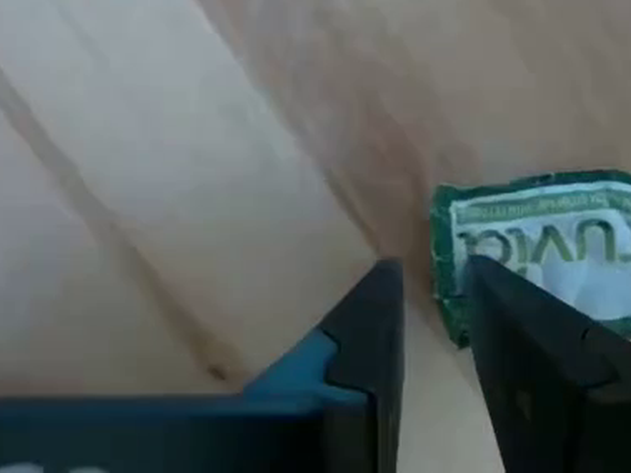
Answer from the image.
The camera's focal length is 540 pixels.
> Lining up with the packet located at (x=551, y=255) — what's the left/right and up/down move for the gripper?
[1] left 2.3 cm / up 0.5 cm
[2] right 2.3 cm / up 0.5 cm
2
